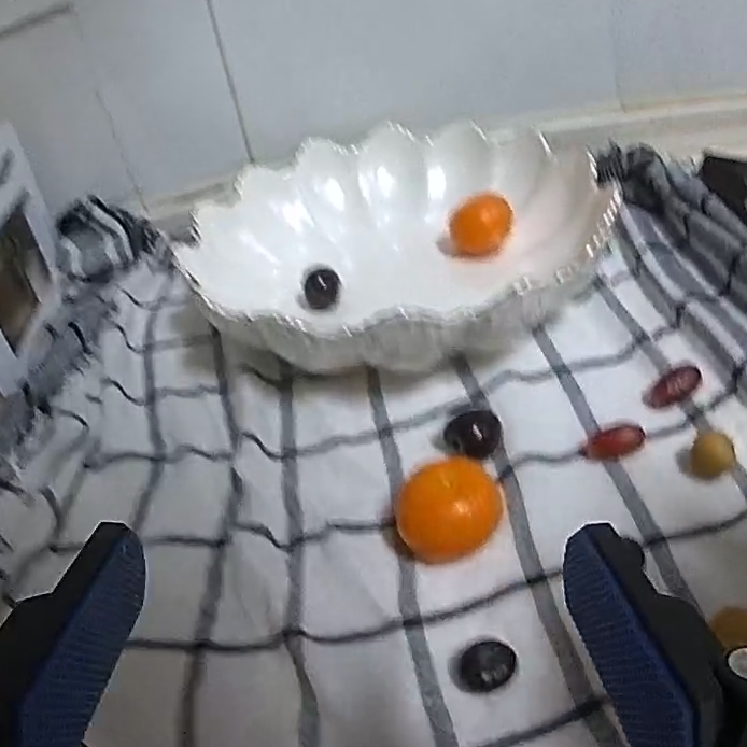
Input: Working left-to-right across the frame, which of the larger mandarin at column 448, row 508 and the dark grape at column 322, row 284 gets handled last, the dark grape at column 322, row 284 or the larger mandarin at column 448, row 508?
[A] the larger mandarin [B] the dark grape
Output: A
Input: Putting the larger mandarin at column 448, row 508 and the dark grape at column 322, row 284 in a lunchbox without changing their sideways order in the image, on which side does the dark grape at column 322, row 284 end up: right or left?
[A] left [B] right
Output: A
